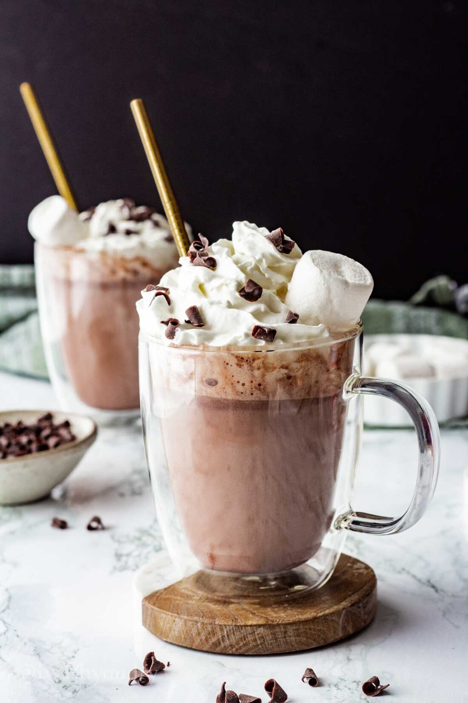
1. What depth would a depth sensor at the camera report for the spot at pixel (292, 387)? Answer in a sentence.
The image puts the spot at pixel (292, 387) at a depth of 48.2 cm.
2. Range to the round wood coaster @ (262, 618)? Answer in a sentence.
The camera is separated from the round wood coaster @ (262, 618) by 48.7 cm.
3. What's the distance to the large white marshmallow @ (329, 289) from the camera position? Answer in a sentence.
The z-distance from the camera to the large white marshmallow @ (329, 289) is 48.3 cm.
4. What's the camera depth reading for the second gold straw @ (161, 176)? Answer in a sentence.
The estimated depth of the second gold straw @ (161, 176) from the camera is 55.1 cm.
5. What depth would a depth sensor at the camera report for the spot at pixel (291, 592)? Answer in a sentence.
From the viewpoint of this photo, the spot at pixel (291, 592) is 51.1 cm away.
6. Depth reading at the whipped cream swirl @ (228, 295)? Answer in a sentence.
The whipped cream swirl @ (228, 295) sits 48.6 cm from the camera.
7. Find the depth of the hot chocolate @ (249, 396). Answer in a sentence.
The range from the camera to the hot chocolate @ (249, 396) is 48.0 cm.
